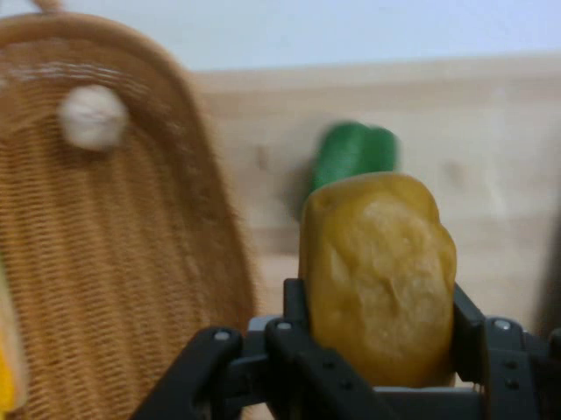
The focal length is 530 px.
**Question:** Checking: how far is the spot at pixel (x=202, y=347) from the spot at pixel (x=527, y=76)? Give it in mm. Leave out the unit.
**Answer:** 404

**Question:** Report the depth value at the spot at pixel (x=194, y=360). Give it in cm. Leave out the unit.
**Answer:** 11.8

